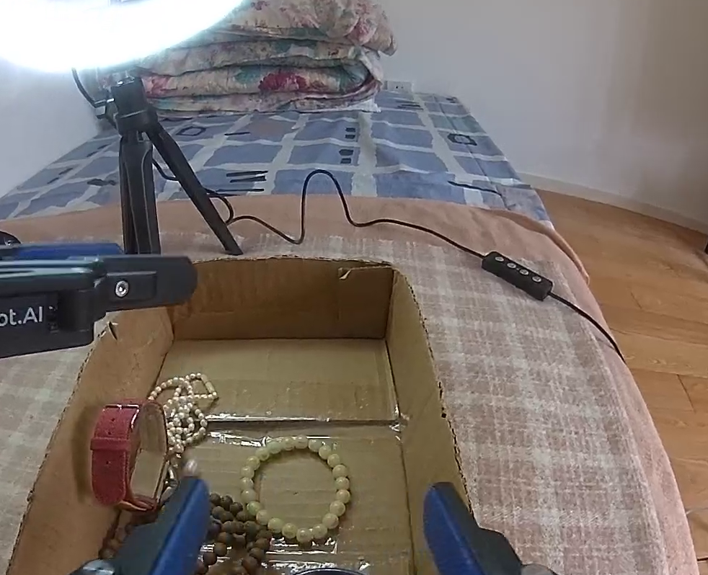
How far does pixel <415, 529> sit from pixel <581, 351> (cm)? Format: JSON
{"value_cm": 20.9}
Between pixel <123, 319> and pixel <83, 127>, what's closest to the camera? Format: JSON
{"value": "pixel <123, 319>"}
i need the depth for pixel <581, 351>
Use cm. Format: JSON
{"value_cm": 31.7}
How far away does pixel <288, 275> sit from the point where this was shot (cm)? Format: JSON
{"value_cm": 28.8}
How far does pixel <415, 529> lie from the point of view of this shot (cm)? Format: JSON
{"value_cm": 18.9}
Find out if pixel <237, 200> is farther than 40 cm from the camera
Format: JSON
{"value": true}
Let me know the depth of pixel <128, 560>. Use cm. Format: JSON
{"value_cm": 6.6}
